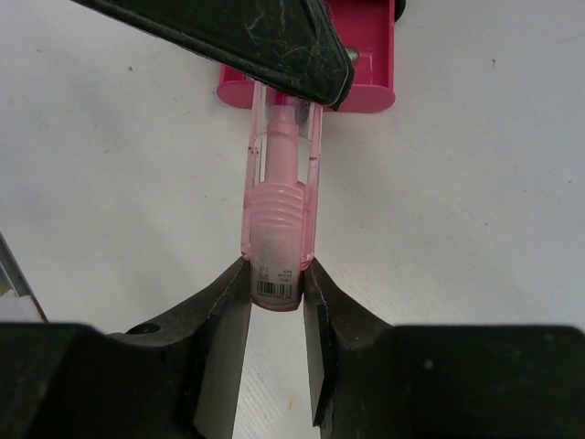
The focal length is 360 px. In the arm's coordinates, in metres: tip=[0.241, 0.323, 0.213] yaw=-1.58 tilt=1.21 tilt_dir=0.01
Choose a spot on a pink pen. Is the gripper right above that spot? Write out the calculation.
Pink pen: pixel (279, 219)
Where the gripper would land: (277, 264)
Error right in the picture ≈ 0.003 m
Error up in the picture ≈ 0.011 m
Picture right, in the arm's axes = (cos(yaw), sin(yaw)) = (cos(-1.58), sin(-1.58)) = (-0.009, -1.000)
Picture up, in the arm's axes = (-sin(yaw), cos(yaw)) = (1.000, -0.009)
Move = error right * picture right + error up * picture up = 0.003 * (-0.009, -1.000) + 0.011 * (1.000, -0.009) = (0.011, -0.003) m
Target = tip + move = (0.241, 0.323) + (0.011, -0.003) = (0.252, 0.320) m
Length of the move = sqrt(0.011^2 + (-0.003)^2) = 0.011 m
Lined up (within 0.02 m)? 0.011 < 0.02, so yes
